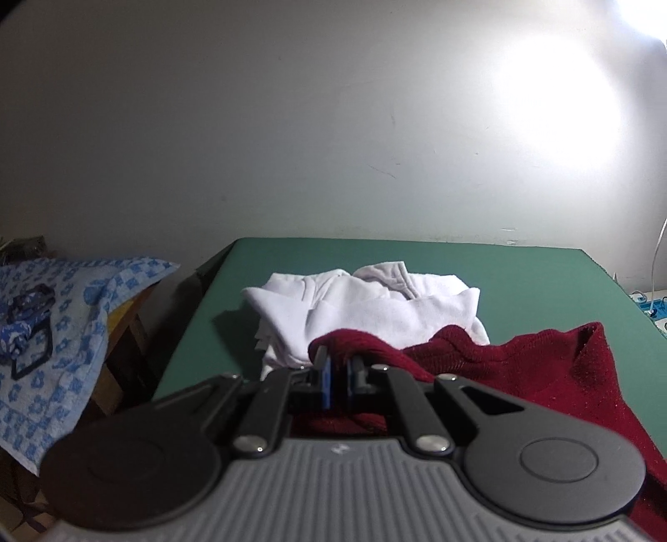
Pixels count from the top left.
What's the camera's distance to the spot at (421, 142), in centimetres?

About 48.3 cm.

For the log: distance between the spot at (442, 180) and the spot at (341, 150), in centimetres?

About 18.5 cm.

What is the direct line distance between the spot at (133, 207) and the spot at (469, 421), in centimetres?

About 66.0 cm.

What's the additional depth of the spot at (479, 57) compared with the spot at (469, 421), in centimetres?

About 32.8 cm.

